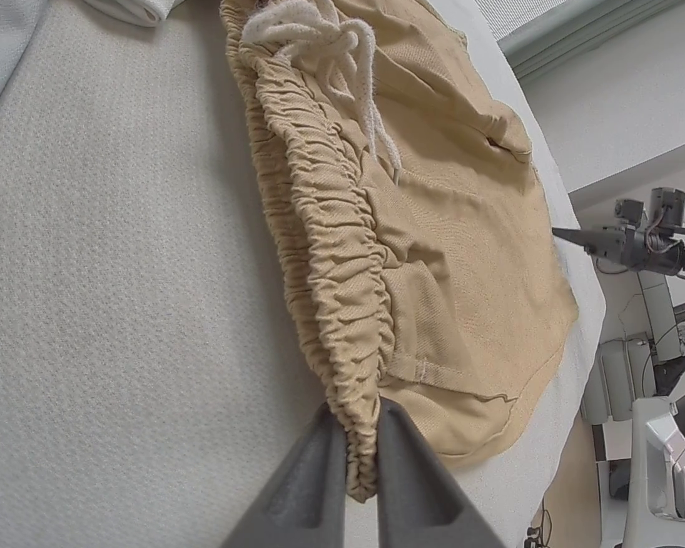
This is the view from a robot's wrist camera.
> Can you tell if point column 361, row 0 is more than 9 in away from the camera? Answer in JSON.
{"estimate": false}
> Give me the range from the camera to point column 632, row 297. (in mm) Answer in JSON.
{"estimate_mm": 1971}
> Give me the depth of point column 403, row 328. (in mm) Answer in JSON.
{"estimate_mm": 96}
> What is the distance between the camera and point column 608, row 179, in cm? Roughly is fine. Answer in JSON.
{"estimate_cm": 152}
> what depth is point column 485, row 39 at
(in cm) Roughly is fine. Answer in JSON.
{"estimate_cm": 69}
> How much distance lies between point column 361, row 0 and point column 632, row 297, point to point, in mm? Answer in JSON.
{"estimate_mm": 2897}
